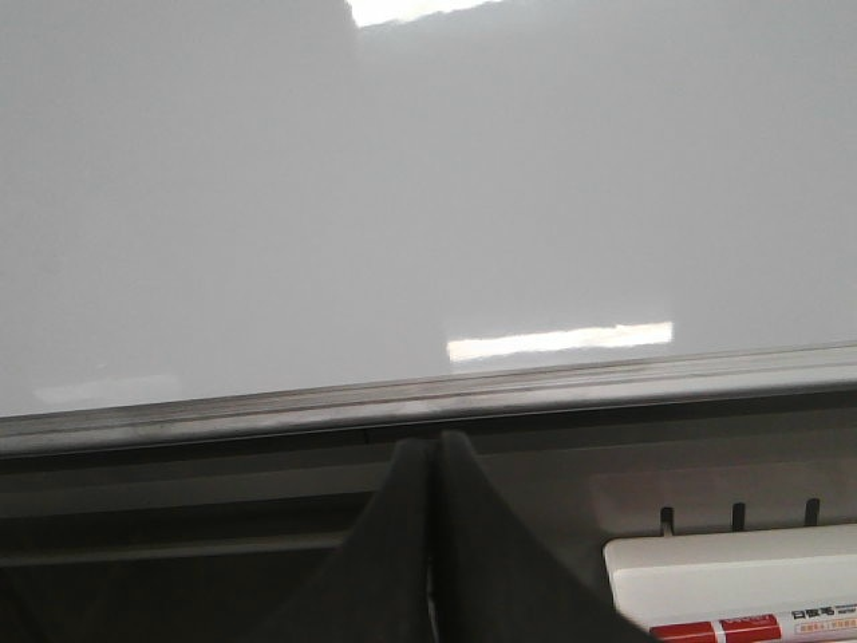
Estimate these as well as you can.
* **left/right shift for the whiteboard at column 403, row 176:** 0.012 m left
* **depth to the whiteboard at column 403, row 176:** 0.319 m
* **fingertips to the white box at column 737, row 583 along approach axis:** 0.188 m
* **finger alignment to the white box at column 737, row 583:** 0.170 m right; 0.200 m down
* **Cam view up-or-down from the tool axis for the whiteboard at column 403, row 176:** up
